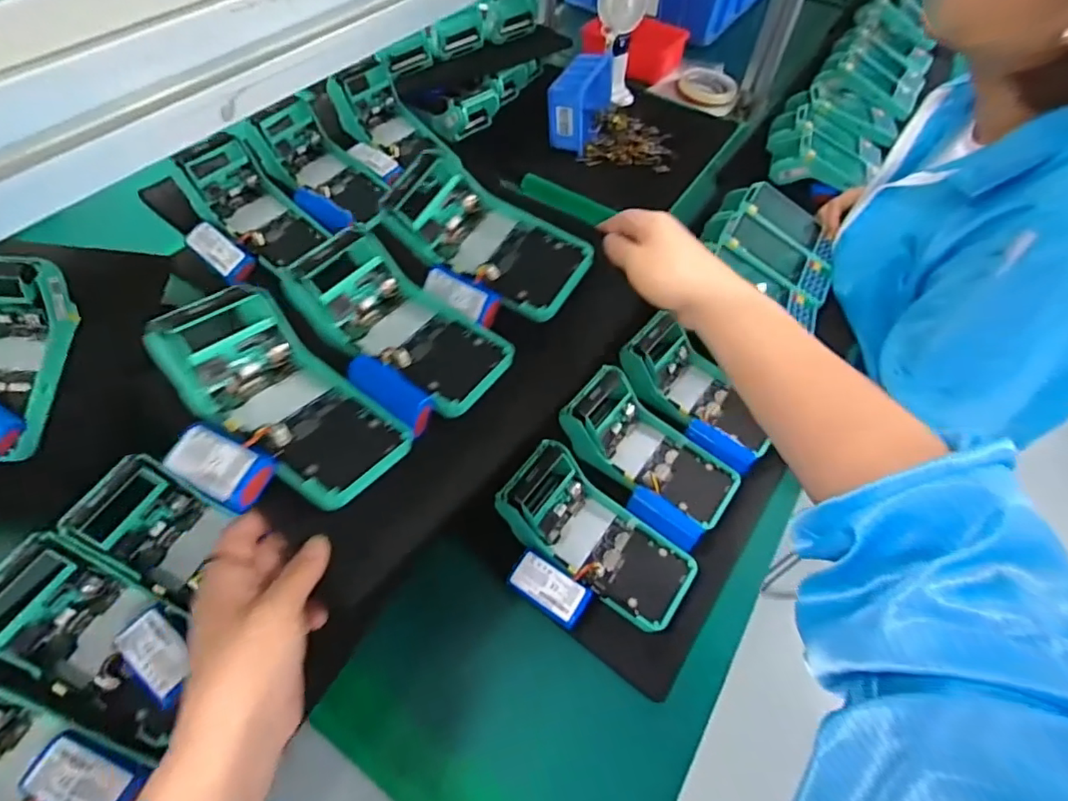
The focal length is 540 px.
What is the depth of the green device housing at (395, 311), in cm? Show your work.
Opposite edges: (307, 253), (484, 395)
Actual size ≈ 17.4 cm
Size in the image = √((484 - 307)² + (395 - 253)²) = 227 px
Distance from the camera = focal length · actual size / size in the image = 540 · 17.4 / 227 = 41.4 cm
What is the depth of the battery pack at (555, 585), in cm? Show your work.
Opposite edges: (514, 567), (583, 613)
Actual size ≈ 6.9 cm
Size in the image = √((583 - 514)² + (613 - 567)²) = 83 px
Distance from the camera = focal length · actual size / size in the image = 540 · 6.9 / 83 = 44.9 cm
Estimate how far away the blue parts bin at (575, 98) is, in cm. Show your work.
Opposite edges: (580, 54), (579, 155)
Actual size ≈ 15.4 cm
Size in the image = √((580 - 579)² + (155 - 54)²) = 101 px
Distance from the camera = focal length · actual size / size in the image = 540 · 15.4 / 101 = 82.3 cm
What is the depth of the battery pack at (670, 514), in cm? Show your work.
Opposite edges: (631, 494), (698, 542)
Actual size ≈ 7.5 cm
Size in the image = √((698 - 631)² + (542 - 494)²) = 82 px
Distance from the camera = focal length · actual size / size in the image = 540 · 7.5 / 82 = 49.4 cm
